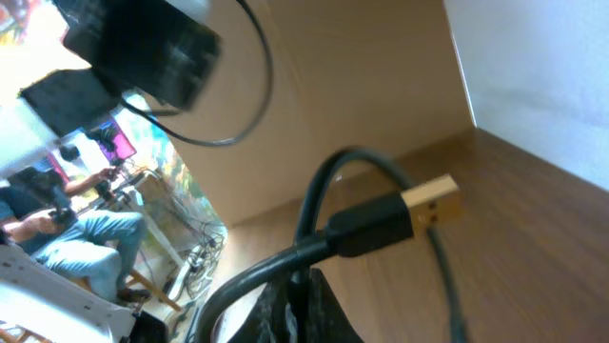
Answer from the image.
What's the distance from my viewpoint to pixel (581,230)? 46.0 centimetres.
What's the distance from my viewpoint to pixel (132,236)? 173.6 centimetres.
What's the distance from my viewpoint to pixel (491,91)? 72.1 centimetres.
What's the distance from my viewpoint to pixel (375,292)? 52.4 centimetres.
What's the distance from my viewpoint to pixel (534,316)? 38.7 centimetres.
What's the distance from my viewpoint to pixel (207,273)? 222.6 centimetres.
